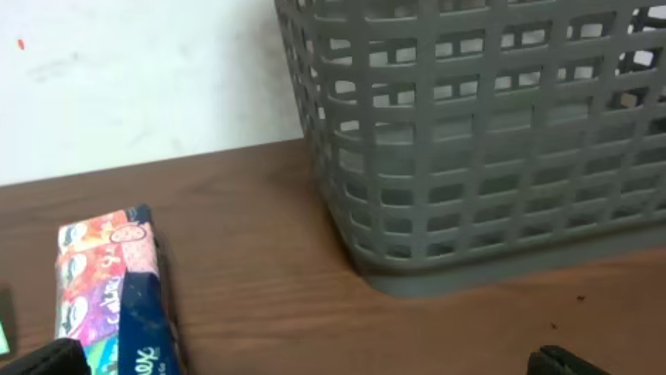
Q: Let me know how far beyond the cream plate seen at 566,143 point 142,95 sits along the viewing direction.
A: I can't tell, because I don't see any cream plate.
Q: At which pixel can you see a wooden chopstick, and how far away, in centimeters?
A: No wooden chopstick in view, so I can't say.
